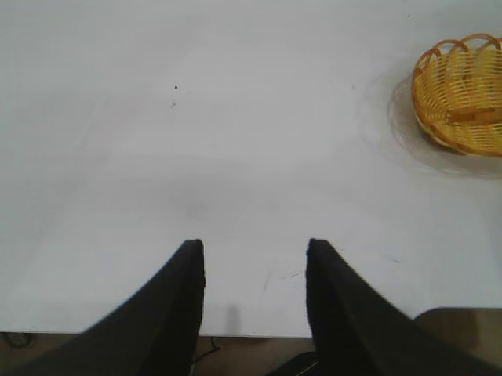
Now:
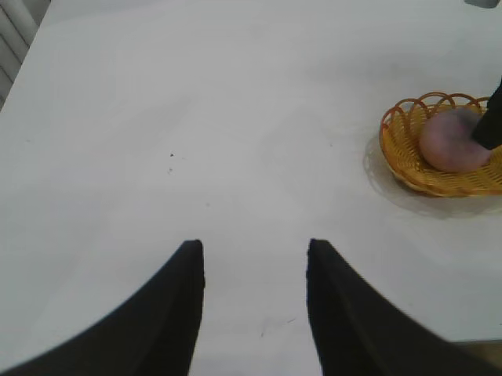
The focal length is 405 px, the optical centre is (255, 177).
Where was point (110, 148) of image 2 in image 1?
[110, 75]
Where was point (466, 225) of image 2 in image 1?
[491, 187]
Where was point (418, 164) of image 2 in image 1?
[448, 115]
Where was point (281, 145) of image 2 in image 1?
[298, 83]
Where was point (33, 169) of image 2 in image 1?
[27, 94]
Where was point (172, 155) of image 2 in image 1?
[176, 87]
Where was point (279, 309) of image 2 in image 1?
[284, 262]
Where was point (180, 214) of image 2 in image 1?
[185, 154]
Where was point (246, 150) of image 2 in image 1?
[259, 86]
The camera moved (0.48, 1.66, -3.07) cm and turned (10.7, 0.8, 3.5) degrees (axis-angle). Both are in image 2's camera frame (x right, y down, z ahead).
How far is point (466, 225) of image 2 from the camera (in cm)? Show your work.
In image 1: (491, 187)
Lens distortion: small
Without the rotation = (491, 187) rotated by (-10.7, -0.8, -3.5) degrees = (490, 249)
Shift in x = 490 - 466 = 24 px
Pixels from centre = 490 - 255 = 235 px
Depth = (focal length * move right - pixels from centre * move ahead) / shift = (405 * 0.48 - 235 * (-3.07)) / 24 = (194.4 - (-721.45)) / 24 = 915.85 / 24 = 38.2 cm
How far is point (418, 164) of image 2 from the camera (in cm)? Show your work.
In image 1: (448, 115)
Lens distortion: small
Without the rotation = (448, 115) rotated by (-10.7, -0.8, -3.5) degrees = (437, 180)
Shift in x = 437 - 418 = 19 px
Pixels from centre = 437 - 255 = 182 px
Depth = (focal length * move right - pixels from centre * move ahead) / shift = (405 * 0.48 - 182 * (-3.07)) / 19 = (194.4 - (-558.74)) / 19 = 753.14 / 19 = 39.6 cm
